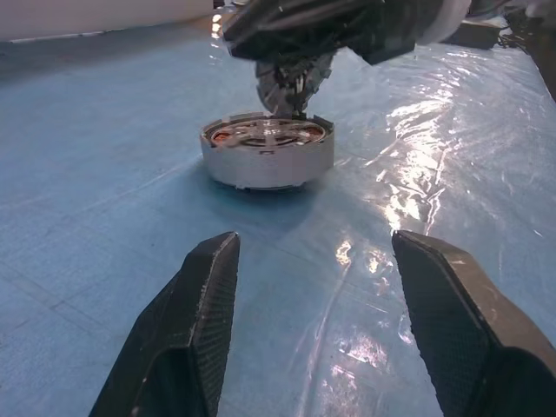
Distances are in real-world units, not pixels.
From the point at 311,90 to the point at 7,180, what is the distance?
21.0 cm

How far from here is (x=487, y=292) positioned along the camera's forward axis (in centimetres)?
6.8

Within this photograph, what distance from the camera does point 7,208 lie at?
0.198m

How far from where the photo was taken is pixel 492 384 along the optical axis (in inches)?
2.41

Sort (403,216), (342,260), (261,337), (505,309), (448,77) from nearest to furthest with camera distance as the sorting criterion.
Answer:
(505,309), (261,337), (342,260), (403,216), (448,77)

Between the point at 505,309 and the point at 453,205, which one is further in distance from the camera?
the point at 453,205

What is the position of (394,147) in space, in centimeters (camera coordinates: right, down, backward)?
(10.6, -5.9, -31.0)

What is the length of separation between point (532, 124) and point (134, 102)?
0.450 meters

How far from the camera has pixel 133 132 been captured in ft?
0.958

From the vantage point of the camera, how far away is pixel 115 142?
276 mm

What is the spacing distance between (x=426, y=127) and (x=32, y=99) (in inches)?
15.85

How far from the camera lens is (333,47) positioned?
0.549ft

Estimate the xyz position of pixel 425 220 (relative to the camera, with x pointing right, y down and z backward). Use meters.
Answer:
(0.096, 0.006, -0.223)

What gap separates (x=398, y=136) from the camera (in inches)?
13.00

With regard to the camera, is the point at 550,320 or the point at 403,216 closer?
the point at 550,320

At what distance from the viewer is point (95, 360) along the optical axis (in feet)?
0.434

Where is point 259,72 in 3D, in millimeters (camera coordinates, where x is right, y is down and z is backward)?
(-12, -87, -211)

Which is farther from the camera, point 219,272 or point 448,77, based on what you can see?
point 448,77

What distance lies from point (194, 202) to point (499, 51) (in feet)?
2.836

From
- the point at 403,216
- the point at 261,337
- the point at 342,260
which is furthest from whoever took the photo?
the point at 403,216

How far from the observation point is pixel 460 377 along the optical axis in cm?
6.7

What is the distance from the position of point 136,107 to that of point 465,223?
12.19 inches

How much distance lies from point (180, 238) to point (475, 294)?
6.14 inches
